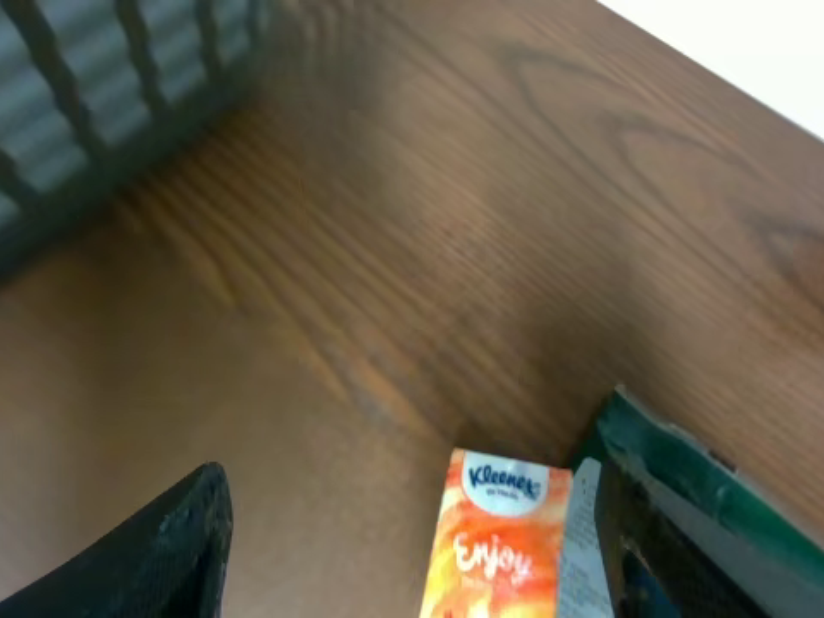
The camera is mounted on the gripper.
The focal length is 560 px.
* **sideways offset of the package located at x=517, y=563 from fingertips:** right: 4.4cm
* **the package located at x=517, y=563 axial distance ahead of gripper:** 8.2cm
